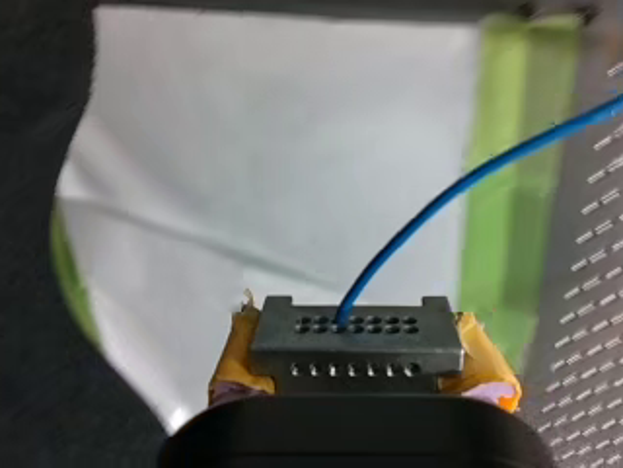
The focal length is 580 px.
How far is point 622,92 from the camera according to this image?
0.298 metres

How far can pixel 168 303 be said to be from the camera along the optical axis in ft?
1.818

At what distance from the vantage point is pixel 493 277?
38.0 centimetres

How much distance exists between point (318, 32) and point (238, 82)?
7.3 centimetres

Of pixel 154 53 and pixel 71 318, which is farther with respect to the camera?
pixel 71 318

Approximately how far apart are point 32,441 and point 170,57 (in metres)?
0.375

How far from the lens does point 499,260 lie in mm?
372

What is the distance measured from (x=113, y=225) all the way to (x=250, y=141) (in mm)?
182

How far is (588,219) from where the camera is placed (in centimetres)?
33.5

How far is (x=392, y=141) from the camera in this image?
0.372 meters

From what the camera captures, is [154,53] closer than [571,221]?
No

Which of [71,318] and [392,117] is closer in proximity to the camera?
[392,117]

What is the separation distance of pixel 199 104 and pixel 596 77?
10.42 inches

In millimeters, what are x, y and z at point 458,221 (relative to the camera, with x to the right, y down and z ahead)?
(95, -8, 374)

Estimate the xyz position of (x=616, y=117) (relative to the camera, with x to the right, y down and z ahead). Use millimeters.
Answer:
(162, -61, 305)

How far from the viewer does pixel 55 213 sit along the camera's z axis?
1.835ft

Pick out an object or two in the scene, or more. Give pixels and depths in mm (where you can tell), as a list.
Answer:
- connector (357,338)
- white sheet (273,147): 418 mm
- dark mass (0,242): 514 mm

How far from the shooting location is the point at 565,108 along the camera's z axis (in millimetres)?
315
